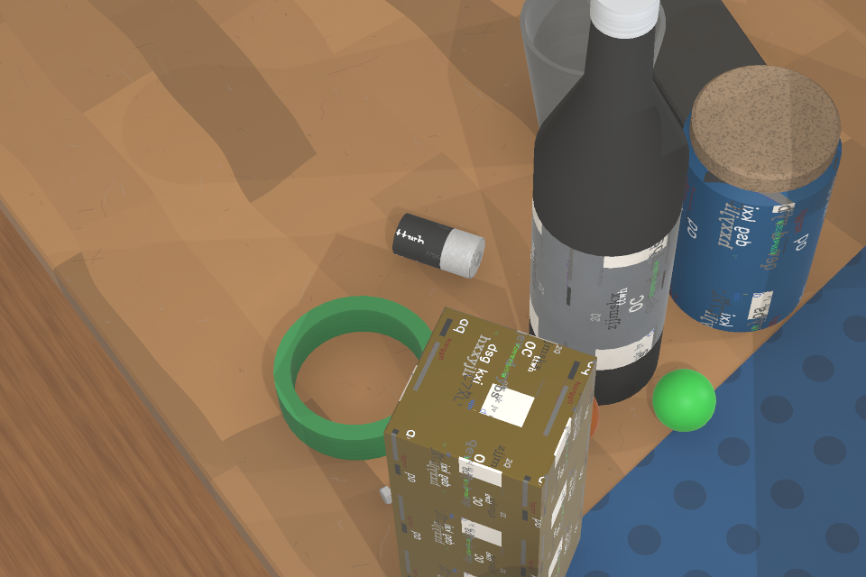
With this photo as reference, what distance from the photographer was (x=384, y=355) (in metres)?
0.969

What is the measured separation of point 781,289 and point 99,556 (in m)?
1.091

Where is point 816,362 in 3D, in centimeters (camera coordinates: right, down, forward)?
(22.1, 4.3, 95.5)

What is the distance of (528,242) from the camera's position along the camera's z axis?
3.313 ft

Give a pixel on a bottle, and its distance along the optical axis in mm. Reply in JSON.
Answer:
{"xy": [609, 205], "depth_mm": 788}

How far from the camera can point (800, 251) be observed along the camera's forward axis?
907 mm

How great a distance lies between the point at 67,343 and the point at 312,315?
108.3 centimetres

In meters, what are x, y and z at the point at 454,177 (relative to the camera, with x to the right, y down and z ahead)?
(0.013, -0.070, 1.040)

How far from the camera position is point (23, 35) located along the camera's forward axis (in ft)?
3.669

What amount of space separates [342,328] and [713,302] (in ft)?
0.707

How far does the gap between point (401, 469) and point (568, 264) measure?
0.155 metres

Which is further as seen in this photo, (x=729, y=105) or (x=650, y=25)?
(x=729, y=105)

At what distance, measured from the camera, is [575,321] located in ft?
2.877

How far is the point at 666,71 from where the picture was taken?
107.1 centimetres

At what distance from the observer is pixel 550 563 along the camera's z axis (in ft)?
2.660

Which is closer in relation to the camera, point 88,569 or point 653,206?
point 653,206

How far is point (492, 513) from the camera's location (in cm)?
74.4

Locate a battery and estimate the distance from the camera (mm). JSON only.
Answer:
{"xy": [438, 245], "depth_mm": 982}

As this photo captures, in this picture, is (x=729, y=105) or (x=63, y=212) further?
(x=63, y=212)
